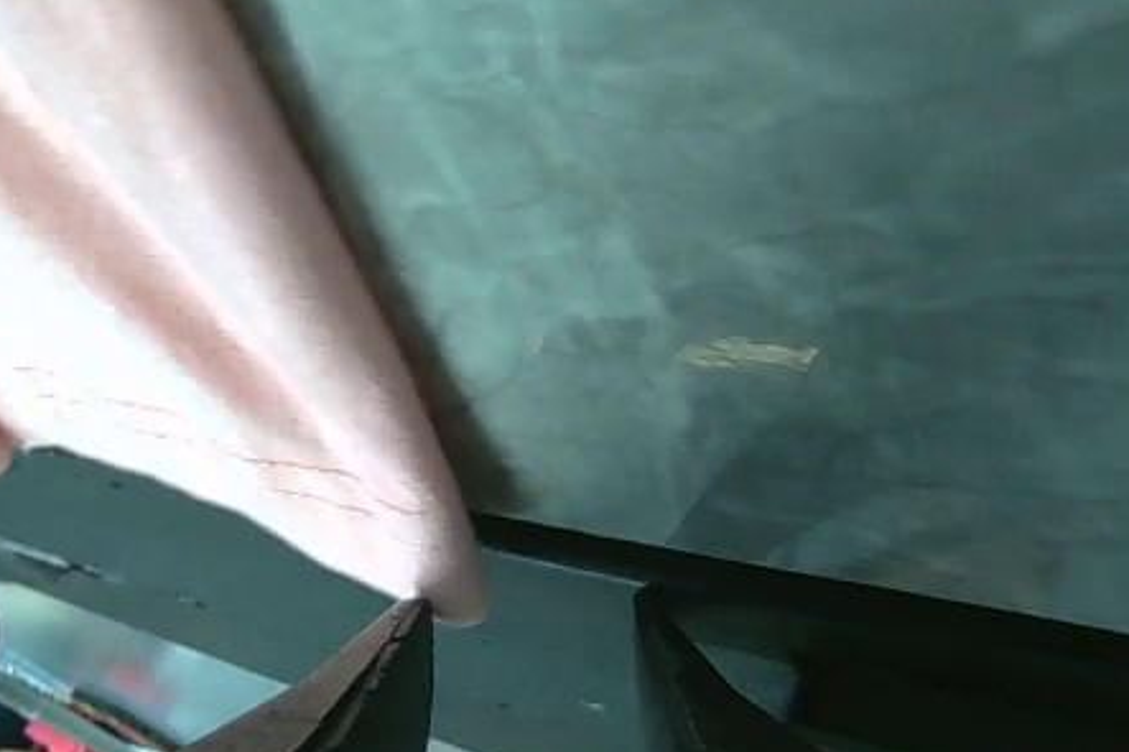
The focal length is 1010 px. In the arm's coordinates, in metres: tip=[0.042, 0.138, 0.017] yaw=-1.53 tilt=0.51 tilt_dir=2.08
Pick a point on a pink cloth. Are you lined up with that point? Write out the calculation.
Pink cloth: at (29, 207)
Where the gripper would land: (548, 581)
Error right in the image: about -0.065 m
Error up in the image: about 0.054 m
Image right, in the arm's axes = (cos(yaw), sin(yaw)) = (cos(-1.53), sin(-1.53)) = (0.041, -0.999)
Image up, in the arm's axes = (-sin(yaw), cos(yaw)) = (0.999, 0.041)
Move = error right * image right + error up * image up = -0.065 * (0.041, -0.999) + 0.054 * (0.999, 0.041) = (0.051, 0.067) m
New position = tip + move = (0.042, 0.138) + (0.051, 0.067) = (0.093, 0.205) m
Length of the move = sqrt(0.051^2 + 0.067^2) = 0.084 m
Lined up (within 0.02 m)? 0.084 >= 0.02, so no
